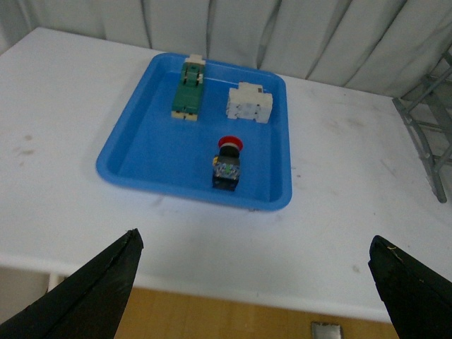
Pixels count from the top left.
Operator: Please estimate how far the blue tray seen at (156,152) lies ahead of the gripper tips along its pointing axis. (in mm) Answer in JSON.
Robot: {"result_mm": 308}
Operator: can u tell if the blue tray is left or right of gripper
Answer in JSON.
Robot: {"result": "left"}
